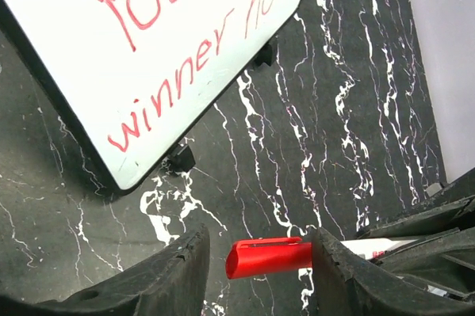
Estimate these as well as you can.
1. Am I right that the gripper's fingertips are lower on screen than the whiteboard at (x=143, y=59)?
yes
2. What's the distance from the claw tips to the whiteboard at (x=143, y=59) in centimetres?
13cm
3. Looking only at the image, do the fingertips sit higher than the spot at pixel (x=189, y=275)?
yes
